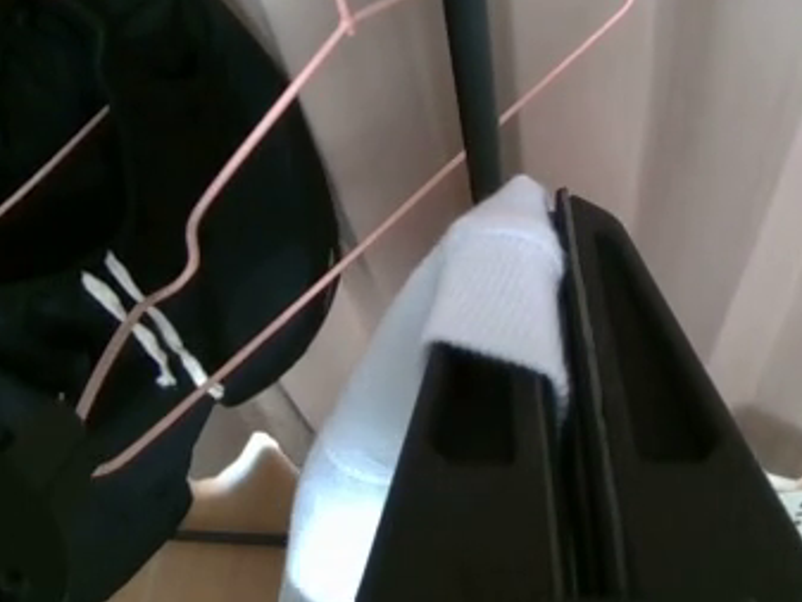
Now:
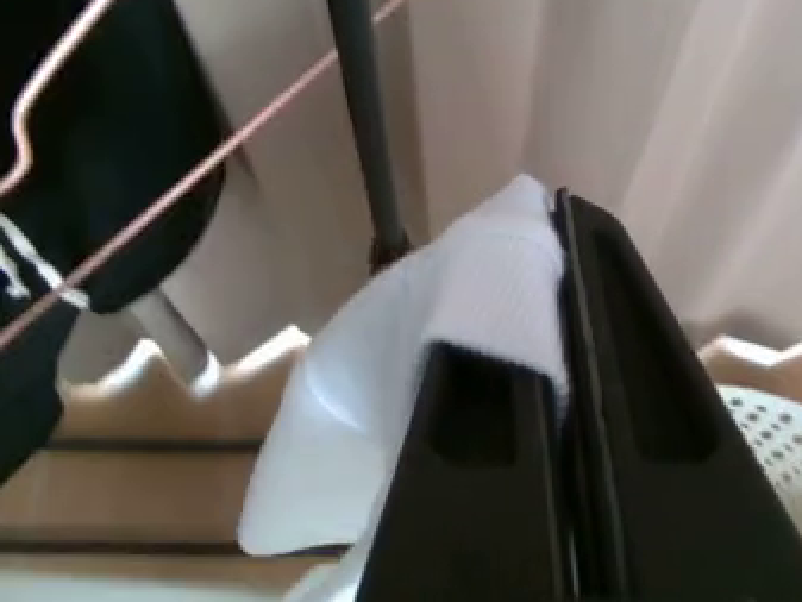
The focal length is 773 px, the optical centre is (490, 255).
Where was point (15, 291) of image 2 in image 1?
[164, 381]
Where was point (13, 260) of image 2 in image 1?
[164, 352]
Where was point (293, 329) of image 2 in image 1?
hidden
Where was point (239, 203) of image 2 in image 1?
[352, 301]
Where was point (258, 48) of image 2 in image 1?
[378, 156]
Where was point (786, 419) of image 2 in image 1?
out of view
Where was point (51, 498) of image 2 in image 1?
[163, 588]
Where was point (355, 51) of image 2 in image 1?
[486, 156]
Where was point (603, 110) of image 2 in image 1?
[708, 205]
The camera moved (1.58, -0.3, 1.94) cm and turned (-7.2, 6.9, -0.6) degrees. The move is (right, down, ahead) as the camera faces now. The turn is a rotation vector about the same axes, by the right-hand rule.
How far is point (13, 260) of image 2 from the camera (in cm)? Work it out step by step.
Same point in image 1: (164, 352)
Lens distortion: too large to triangulate
Depth by eye ≈ 51.8 cm
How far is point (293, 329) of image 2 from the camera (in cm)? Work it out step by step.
Same point in image 1: hidden, so can't triangulate
Depth by eye ≈ 132.8 cm
